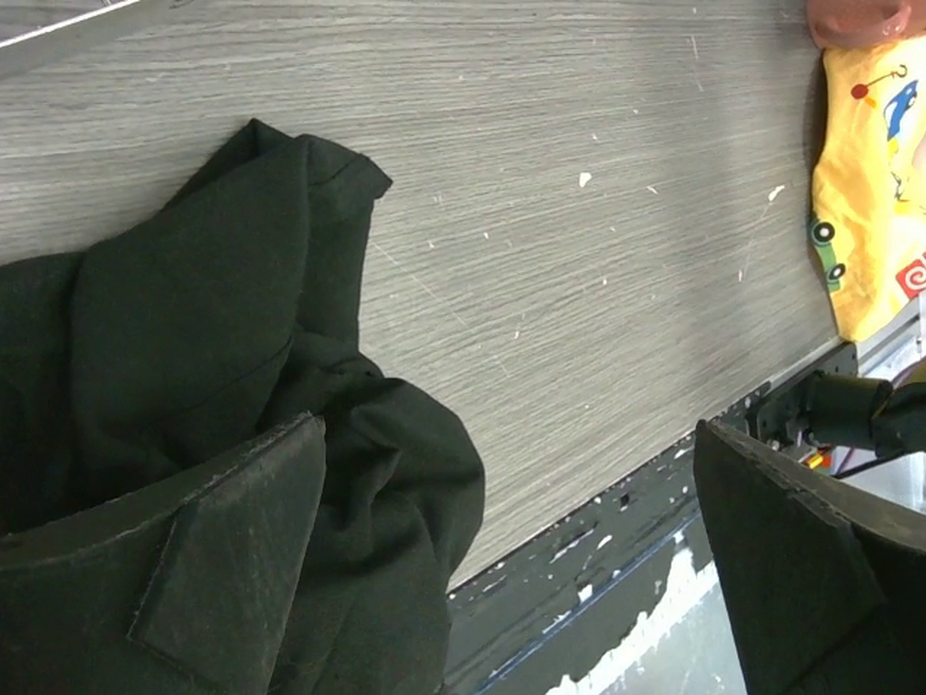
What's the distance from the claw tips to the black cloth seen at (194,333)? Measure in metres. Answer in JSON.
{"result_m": 0.104}
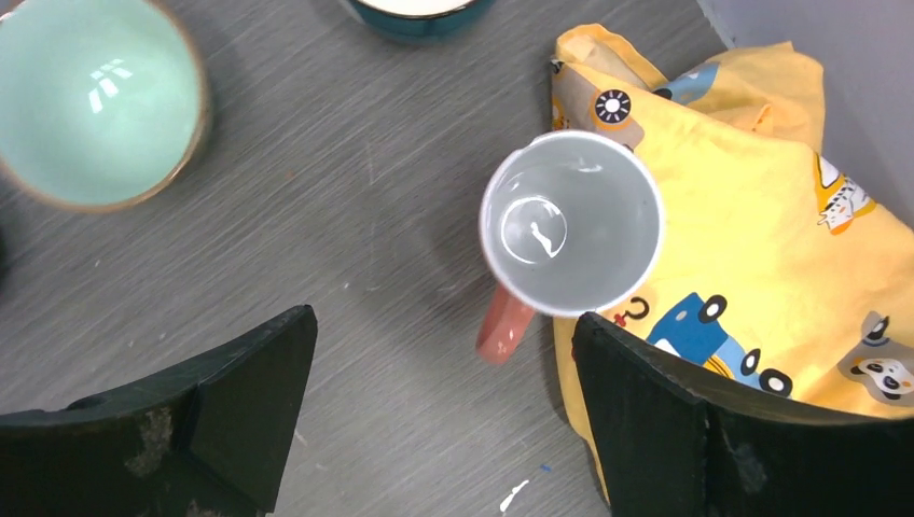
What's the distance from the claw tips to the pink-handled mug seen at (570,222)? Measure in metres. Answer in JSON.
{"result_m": 0.163}
